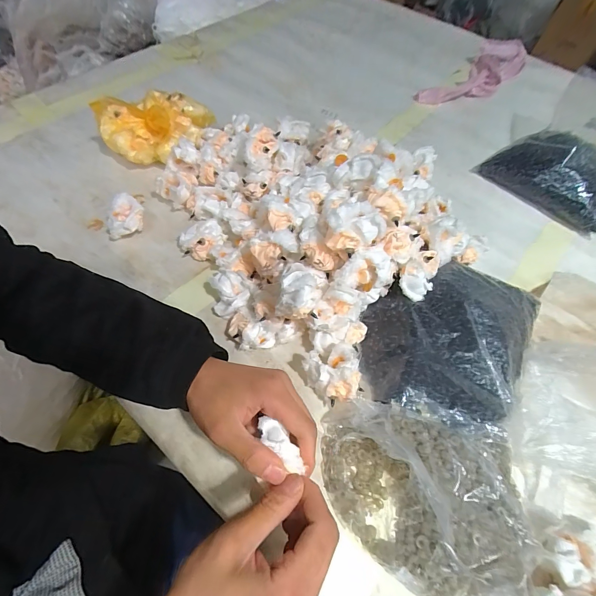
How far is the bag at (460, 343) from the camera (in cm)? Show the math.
Edge pixels: (363, 317), (522, 362)
Actual size ≈ 19.5 cm
Size in pixels = √((522 - 363)² + (362 - 317)²) = 165 px
Focal length ≈ 320 px
Distance from the camera = focal length × actual size / size in pixels = 320 × 19.5 / 165 = 37.8 cm
